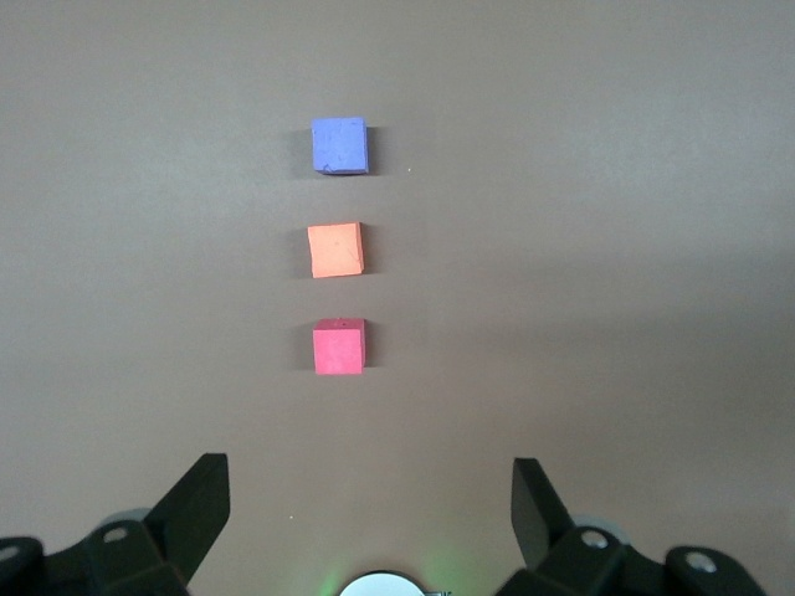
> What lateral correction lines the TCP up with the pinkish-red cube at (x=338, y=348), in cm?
7.0 to the left
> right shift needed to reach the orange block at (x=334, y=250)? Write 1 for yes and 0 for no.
0
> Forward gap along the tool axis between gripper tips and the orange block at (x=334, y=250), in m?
0.427
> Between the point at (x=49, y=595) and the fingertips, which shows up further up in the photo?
the fingertips
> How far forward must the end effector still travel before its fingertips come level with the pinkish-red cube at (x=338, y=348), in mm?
443
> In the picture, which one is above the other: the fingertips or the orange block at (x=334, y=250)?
the orange block at (x=334, y=250)
